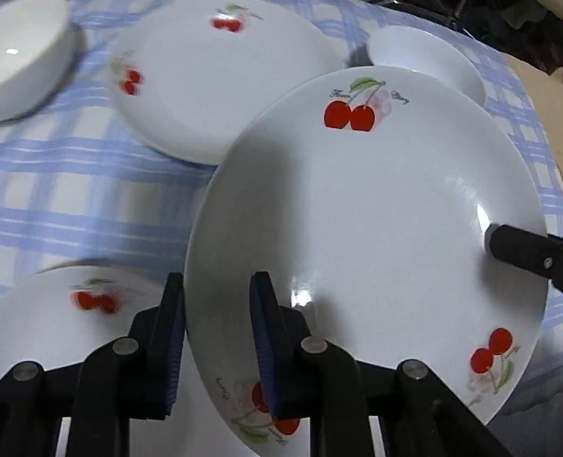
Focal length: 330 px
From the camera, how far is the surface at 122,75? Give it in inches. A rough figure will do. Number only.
8
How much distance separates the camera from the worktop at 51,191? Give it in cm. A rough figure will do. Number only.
19
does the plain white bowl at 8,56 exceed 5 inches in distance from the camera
yes
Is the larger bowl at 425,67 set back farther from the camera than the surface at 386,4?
no
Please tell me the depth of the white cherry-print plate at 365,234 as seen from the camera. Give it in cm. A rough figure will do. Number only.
16
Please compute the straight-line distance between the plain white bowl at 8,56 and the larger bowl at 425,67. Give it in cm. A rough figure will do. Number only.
40
